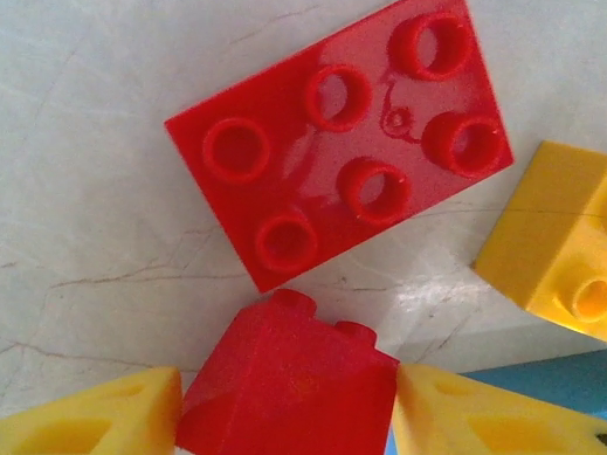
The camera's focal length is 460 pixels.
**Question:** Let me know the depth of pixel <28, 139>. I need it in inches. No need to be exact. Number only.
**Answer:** 3

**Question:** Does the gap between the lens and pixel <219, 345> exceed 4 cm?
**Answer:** Yes.

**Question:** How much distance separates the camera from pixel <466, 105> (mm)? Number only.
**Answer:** 72

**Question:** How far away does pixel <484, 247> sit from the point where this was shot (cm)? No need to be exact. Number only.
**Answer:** 10

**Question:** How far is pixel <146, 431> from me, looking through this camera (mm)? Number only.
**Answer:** 71

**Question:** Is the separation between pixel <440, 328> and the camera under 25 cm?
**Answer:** Yes.

